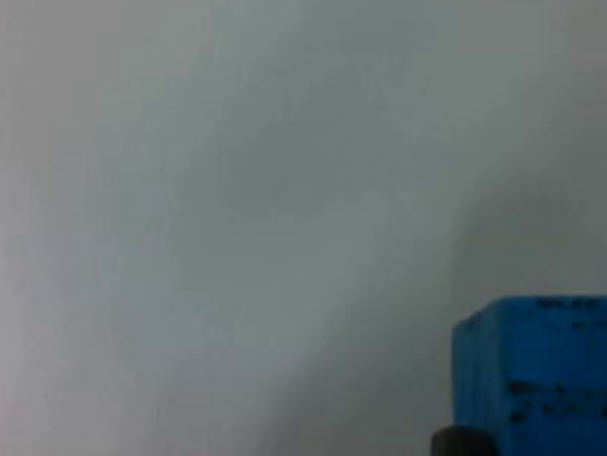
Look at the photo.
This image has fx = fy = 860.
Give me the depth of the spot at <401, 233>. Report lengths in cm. 16.2 centimetres
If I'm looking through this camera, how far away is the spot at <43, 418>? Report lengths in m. 0.156 metres
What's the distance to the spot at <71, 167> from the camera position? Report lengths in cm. 16.8 centimetres
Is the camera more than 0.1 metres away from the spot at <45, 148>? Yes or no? yes
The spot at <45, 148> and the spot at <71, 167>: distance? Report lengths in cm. 0.6 centimetres
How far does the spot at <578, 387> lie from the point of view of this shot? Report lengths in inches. 3.9 inches
